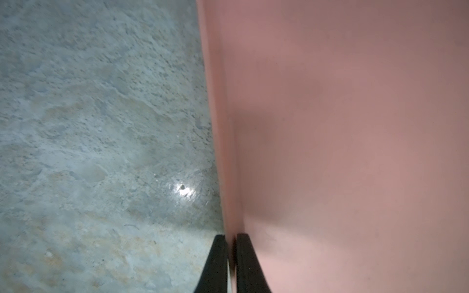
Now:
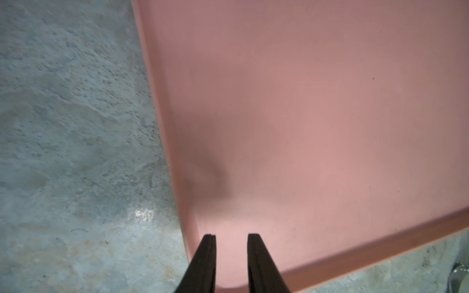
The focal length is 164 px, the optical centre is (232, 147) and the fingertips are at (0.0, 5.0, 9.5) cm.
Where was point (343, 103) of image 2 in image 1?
out of view
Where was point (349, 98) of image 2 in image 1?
out of view
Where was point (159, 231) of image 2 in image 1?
[205, 242]
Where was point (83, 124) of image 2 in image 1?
[138, 121]
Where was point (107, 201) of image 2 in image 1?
[157, 202]
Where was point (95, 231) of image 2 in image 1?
[145, 230]
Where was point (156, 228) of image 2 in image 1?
[203, 238]
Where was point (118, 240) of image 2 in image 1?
[166, 243]
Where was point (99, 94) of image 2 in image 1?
[154, 88]
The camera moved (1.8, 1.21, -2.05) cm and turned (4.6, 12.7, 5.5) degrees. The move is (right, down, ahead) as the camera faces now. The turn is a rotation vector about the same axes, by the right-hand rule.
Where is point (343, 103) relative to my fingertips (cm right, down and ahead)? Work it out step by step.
Match in image 1: out of view, so can't triangulate
Depth ~ 12.7 cm
Right of the camera ~ 8.6 cm
Down from the camera ~ -3.2 cm
Offset = (right, down, depth) - fingertips = (8.6, -3.2, 12.7) - (0.0, 5.0, 9.5) = (8.6, -8.2, 3.2) cm
Between the fingers? no
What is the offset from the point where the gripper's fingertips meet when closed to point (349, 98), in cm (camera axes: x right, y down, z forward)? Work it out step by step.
Match in image 1: out of view, so can't triangulate
Depth ~ 12.8 cm
Right of the camera ~ 9.1 cm
Down from the camera ~ -3.6 cm
Offset = (right, down, depth) - fingertips = (9.1, -3.6, 12.8) - (0.0, 5.0, 9.5) = (9.1, -8.6, 3.3) cm
Between the fingers? no
